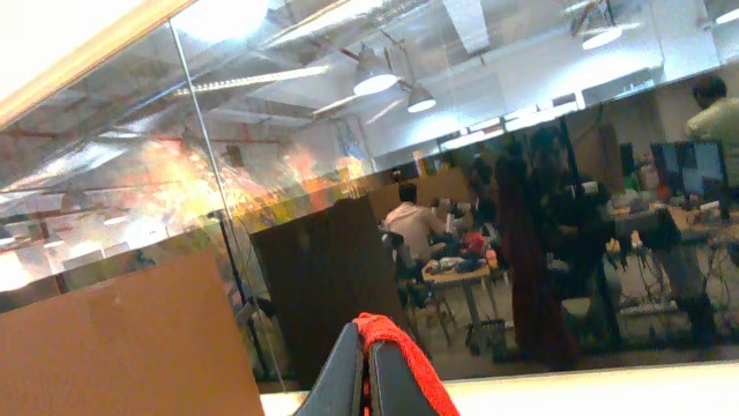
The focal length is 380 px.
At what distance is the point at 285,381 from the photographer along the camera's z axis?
0.921m

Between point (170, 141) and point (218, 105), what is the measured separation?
18.5 cm

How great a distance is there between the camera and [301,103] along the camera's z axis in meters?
0.800

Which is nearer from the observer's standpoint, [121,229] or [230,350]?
[230,350]

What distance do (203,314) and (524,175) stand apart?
65.5 centimetres

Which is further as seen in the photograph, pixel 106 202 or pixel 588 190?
pixel 106 202

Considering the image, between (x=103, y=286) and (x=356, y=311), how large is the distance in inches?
18.24

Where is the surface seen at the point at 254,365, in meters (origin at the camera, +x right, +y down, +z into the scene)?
(-0.297, 0.402, 0.956)

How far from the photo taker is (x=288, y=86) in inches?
31.74

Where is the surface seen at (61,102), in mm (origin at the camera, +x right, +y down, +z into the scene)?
(-908, -313, 1091)

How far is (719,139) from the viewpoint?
1.771 ft

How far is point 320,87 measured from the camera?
778 mm

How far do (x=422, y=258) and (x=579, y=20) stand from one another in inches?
18.99

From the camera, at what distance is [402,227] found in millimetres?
748

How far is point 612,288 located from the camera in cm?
61.7

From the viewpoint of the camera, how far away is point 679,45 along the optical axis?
54.5 cm

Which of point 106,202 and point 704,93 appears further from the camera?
point 106,202

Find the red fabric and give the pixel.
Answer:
(403, 346)
